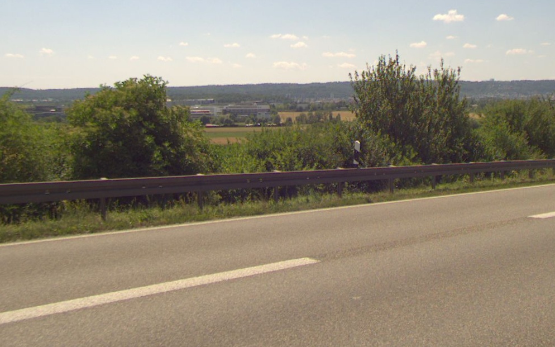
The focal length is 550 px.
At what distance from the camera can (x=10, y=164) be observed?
38.9 ft

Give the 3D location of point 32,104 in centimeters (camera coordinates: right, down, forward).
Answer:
(-605, -165, 1379)

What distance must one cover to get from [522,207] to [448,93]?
13.2m

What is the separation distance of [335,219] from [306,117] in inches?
363

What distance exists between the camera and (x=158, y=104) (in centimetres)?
1414

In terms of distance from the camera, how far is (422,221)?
9.81 meters

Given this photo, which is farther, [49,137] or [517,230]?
[49,137]

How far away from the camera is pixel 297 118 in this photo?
1847 centimetres

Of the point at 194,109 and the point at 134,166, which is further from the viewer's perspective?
the point at 194,109

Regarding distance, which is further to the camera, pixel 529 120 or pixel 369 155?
pixel 529 120

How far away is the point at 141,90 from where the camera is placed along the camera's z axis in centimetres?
1340

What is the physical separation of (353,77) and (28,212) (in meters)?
14.4

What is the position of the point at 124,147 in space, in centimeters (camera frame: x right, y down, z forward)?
(-344, -58, 1256)

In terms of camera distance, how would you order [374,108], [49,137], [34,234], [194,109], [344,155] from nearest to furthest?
[34,234] < [49,137] < [194,109] < [344,155] < [374,108]

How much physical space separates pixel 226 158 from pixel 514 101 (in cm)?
1884

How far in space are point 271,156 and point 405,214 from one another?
7.04m

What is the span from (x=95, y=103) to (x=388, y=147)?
35.4 feet

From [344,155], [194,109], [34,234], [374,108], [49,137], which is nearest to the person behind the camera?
[34,234]

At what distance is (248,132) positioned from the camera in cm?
1756

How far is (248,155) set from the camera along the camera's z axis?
17.1m

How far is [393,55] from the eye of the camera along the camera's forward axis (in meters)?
21.8

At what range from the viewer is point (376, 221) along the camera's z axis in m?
9.88

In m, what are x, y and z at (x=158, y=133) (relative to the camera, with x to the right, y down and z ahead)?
(-2.90, -0.94, 13.55)
